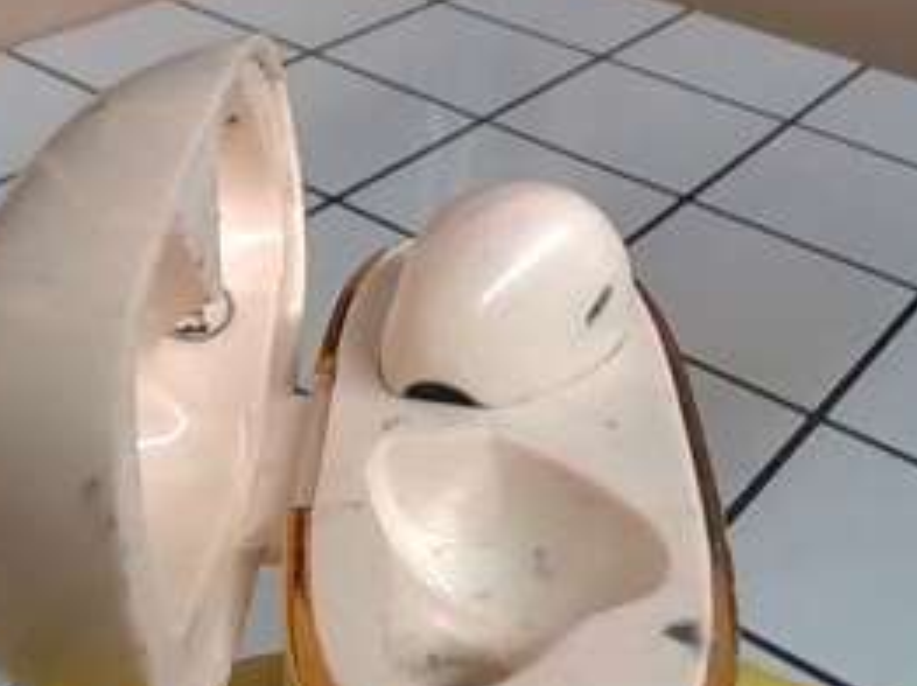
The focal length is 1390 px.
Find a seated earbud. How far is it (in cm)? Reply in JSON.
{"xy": [512, 302], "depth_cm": 8.1}
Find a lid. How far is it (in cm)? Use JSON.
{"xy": [99, 435], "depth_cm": 6.4}
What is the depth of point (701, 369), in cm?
45.5
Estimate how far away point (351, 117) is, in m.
0.598
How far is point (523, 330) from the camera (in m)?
0.081
